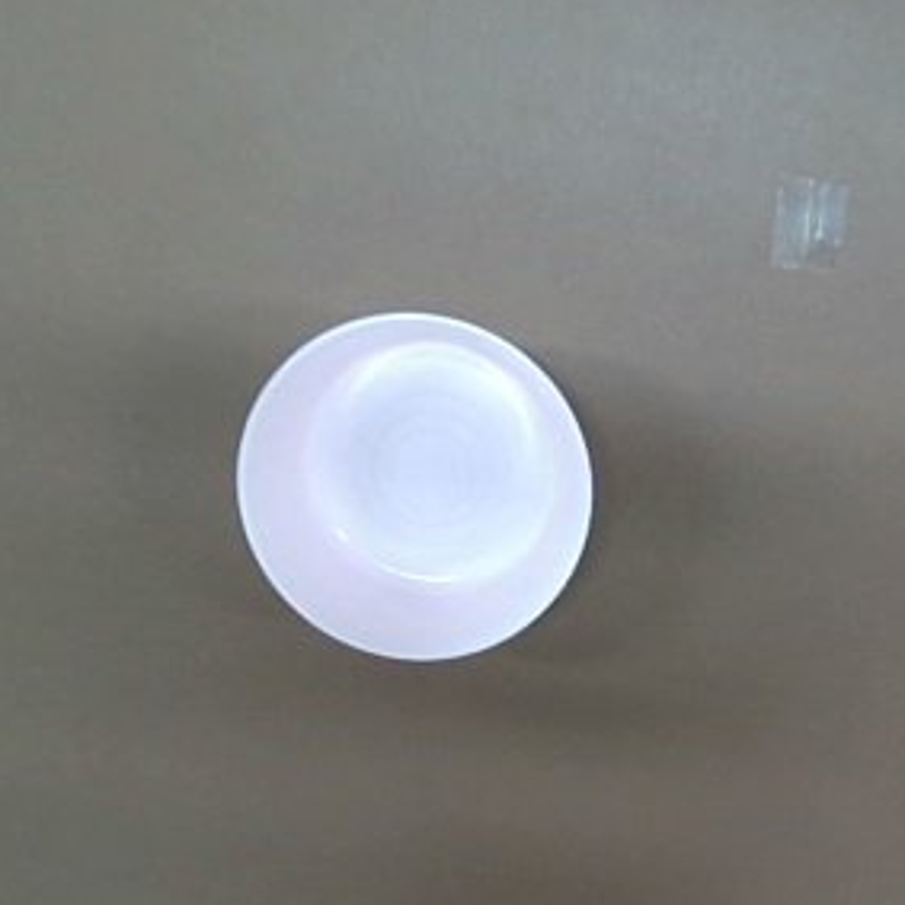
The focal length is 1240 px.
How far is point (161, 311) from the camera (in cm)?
44.4
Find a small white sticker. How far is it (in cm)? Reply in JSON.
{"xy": [807, 203], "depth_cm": 43.4}
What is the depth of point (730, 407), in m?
0.458
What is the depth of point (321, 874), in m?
0.519
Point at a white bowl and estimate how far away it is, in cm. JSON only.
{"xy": [417, 458], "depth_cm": 46.2}
